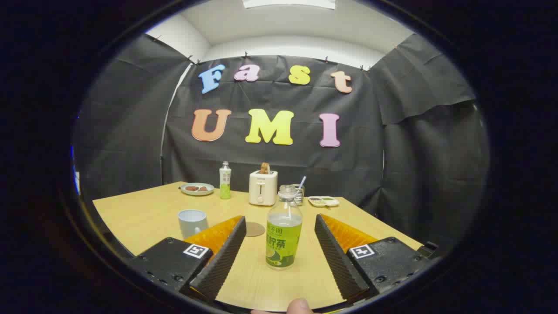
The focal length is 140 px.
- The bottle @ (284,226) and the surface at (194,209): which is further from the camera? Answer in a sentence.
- Between the bottle @ (284,226) and the surface at (194,209), the one lying at greater depth is the surface at (194,209).
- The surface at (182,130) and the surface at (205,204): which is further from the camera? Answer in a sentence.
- Between the surface at (182,130) and the surface at (205,204), the one lying at greater depth is the surface at (182,130).
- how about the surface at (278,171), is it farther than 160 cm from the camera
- no
